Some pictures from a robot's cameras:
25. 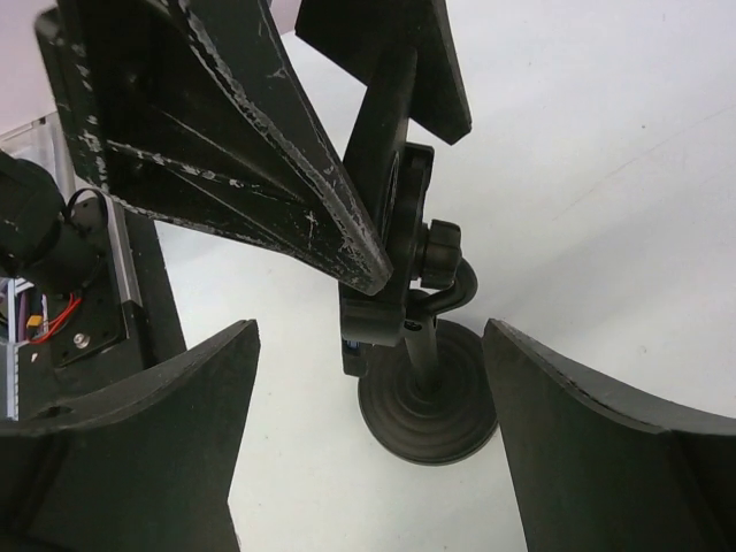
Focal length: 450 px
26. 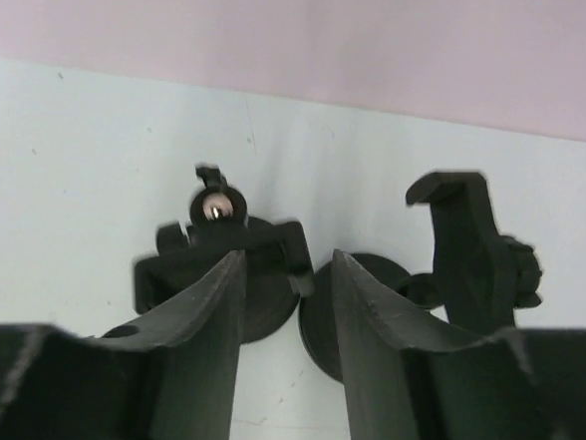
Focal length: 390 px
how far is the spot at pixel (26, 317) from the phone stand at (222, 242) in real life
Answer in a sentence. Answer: They're about 25.8 centimetres apart.
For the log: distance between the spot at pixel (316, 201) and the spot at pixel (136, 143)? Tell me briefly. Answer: roughly 18.7 centimetres
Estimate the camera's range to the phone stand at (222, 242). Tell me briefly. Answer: 17.0 centimetres, roughly.
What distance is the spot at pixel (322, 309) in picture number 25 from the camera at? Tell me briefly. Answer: Roughly 41.0 centimetres.
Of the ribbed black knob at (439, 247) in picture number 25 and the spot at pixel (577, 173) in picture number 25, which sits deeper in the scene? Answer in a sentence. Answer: I'd go with the spot at pixel (577, 173) in picture number 25.
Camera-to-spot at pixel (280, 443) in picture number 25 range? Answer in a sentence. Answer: The camera is 35.7 centimetres from the spot at pixel (280, 443) in picture number 25.
